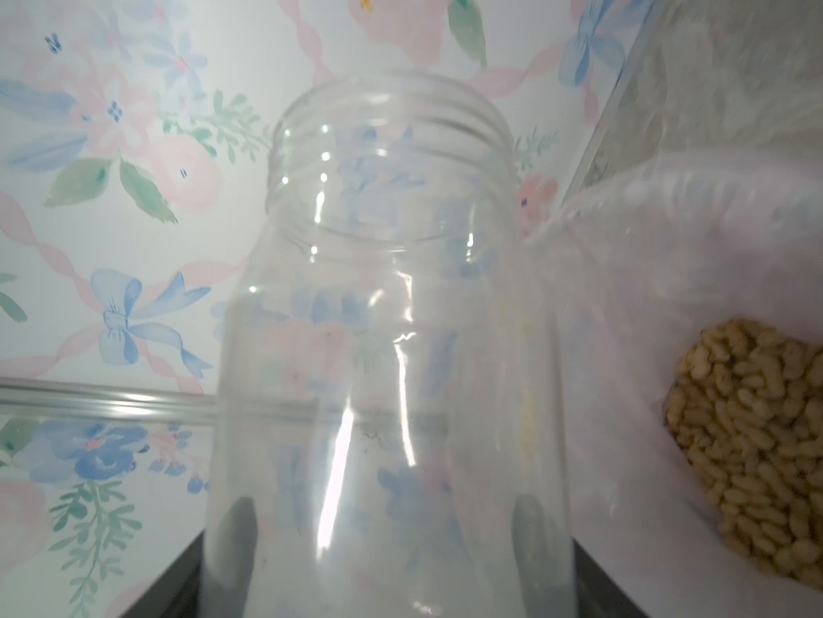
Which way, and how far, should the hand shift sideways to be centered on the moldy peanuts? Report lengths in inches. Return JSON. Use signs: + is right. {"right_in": 14.1}
